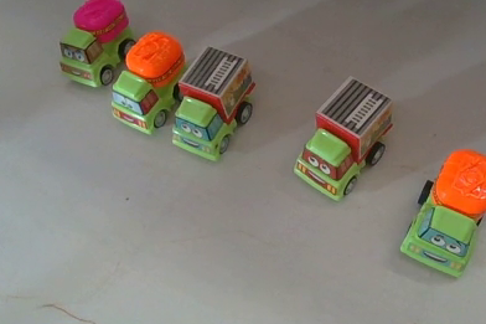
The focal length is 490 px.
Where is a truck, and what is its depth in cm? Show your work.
Position in the image: (356, 117)
Opposite edges: (318, 191), (374, 90)
Size in the image = √((374 - 318)² + (191 - 90)²) = 115 px
Physical size ≈ 5.7 cm
Distance from the camera = focal length · physical size / size in the image = 490 · 5.7 / 115 = 24.3 cm
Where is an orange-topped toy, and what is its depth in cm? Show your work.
Position in the image: (455, 202)
Opposite edges: (429, 266), (475, 152)
Size in the image = √((475 - 429)² + (266 - 152)²) = 123 px
Physical size ≈ 5.5 cm
Distance from the camera = focal length · physical size / size in the image = 490 · 5.5 / 123 = 21.9 cm
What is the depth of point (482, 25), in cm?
30.0
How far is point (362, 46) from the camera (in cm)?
30.0
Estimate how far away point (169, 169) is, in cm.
26.8
